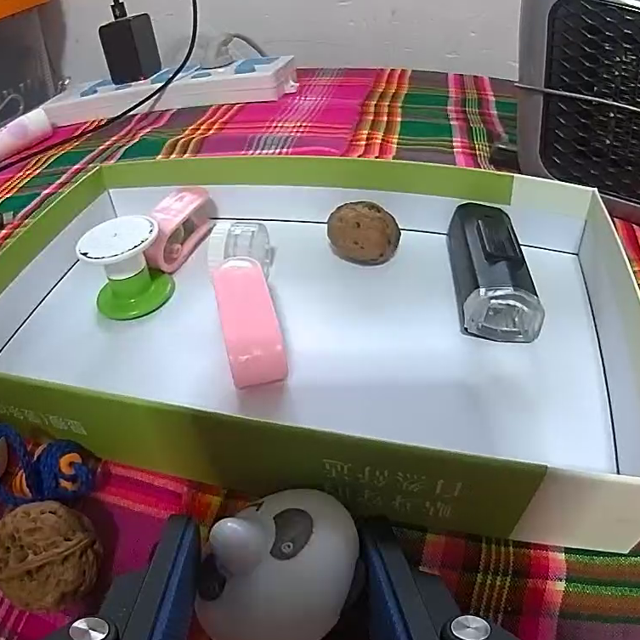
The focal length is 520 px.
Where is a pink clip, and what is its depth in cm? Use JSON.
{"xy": [249, 321], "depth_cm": 16.1}
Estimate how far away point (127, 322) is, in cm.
20.4
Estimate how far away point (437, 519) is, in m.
0.125
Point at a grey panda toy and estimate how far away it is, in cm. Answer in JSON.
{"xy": [281, 584], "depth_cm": 10.4}
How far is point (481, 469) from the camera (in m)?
0.105
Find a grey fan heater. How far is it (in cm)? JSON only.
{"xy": [630, 91], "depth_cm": 16.6}
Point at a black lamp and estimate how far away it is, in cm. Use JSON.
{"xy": [494, 274], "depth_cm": 16.5}
